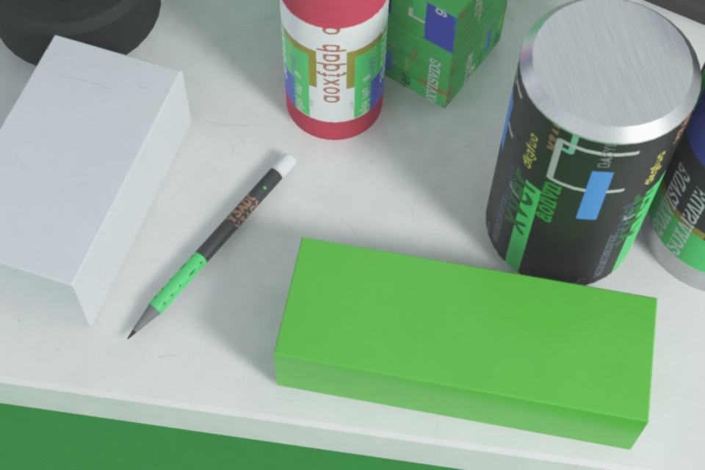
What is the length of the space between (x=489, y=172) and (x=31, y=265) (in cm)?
20.9

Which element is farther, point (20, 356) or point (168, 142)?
point (168, 142)

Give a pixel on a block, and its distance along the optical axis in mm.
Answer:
(468, 343), 474 mm

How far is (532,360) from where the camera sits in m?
0.47

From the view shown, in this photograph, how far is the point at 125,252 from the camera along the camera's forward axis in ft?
1.73

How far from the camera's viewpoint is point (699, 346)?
0.51 meters

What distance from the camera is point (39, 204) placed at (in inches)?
19.44

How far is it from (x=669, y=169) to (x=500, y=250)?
0.260 ft

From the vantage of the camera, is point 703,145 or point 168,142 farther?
point 168,142

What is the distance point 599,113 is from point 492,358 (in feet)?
0.36

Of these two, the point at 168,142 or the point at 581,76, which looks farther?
the point at 168,142

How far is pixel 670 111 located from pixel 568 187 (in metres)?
0.05

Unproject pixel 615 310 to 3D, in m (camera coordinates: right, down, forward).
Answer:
(0.106, 0.030, 0.481)

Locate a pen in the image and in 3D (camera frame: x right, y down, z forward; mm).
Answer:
[215, 241], at (-60, 3, 525)

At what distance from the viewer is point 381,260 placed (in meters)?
0.49

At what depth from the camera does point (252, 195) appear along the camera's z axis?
0.54 metres

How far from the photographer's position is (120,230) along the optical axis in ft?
1.68

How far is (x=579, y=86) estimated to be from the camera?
1.399 ft

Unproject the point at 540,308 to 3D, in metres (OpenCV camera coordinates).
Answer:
(0.076, 0.029, 0.481)
